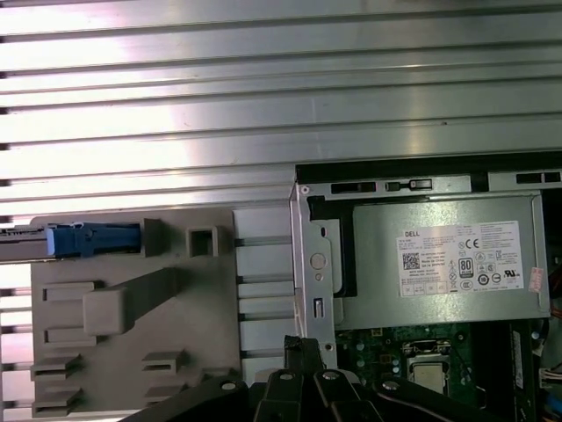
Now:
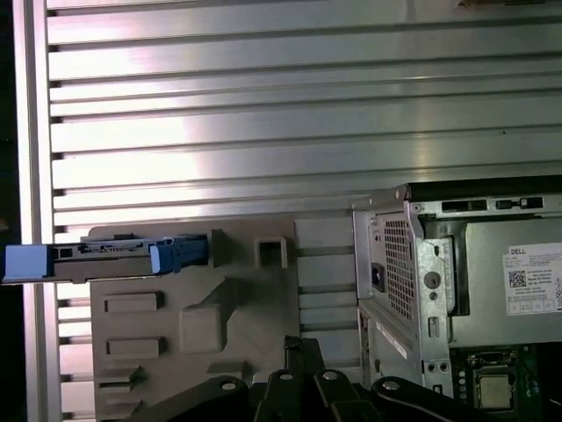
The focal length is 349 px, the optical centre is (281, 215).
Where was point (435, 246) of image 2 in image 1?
[322, 227]
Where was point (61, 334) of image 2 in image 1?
[3, 323]
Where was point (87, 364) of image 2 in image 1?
[29, 353]
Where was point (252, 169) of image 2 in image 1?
[192, 159]
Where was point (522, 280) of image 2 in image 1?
[416, 262]
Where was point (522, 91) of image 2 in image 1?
[462, 82]
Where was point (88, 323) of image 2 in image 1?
[29, 313]
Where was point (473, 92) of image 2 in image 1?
[413, 83]
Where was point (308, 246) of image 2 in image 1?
[249, 236]
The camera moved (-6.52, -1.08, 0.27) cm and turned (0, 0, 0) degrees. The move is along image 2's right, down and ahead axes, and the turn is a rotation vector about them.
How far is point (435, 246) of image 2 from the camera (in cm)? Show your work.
In image 1: (322, 227)
Lens distortion: small
With the camera's turn undone = (322, 227) rotated by (0, 0, 0) degrees = (322, 227)
Parallax in x = 322 - 435 = -113 px
Pixels from centre = 322 - 281 = 41 px
Depth = (focal length * move right - pixels from centre * move ahead) / parallax = (349 * (-6.52) - 41 * 0.27) / (-113) = (-2275.48 - 11.07) / (-113) = -2286.55 / (-113) = 20.2 cm
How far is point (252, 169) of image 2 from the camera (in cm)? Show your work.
In image 1: (192, 159)
Lens distortion: small
With the camera's turn undone = (192, 159) rotated by (0, 0, 0) degrees = (192, 159)
Parallax in x = 192 - 252 = -60 px
Pixels from centre = 192 - 281 = -89 px
Depth = (focal length * move right - pixels from centre * move ahead) / parallax = (349 * (-6.52) - (-89) * 0.27) / (-60) = (-2275.48 - (-24.03)) / (-60) = -2251.45 / (-60) = 37.5 cm
